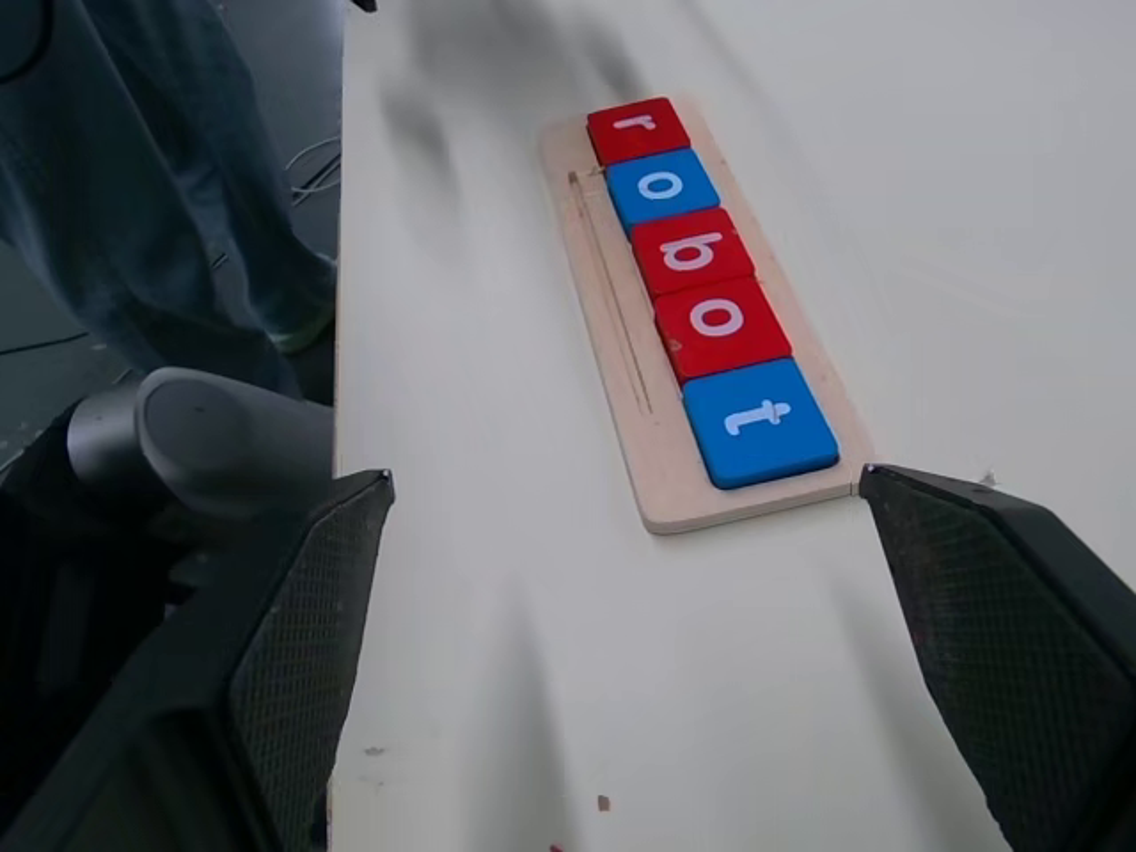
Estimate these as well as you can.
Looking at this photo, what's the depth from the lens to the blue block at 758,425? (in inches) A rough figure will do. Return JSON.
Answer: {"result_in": 7}
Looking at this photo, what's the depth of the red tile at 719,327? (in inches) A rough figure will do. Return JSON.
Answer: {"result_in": 8}
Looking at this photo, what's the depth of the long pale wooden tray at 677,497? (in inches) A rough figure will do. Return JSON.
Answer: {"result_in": 7}
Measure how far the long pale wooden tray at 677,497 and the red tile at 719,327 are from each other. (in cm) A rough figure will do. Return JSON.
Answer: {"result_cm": 5}
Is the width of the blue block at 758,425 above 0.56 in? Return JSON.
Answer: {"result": true}
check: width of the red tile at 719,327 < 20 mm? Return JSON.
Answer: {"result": false}
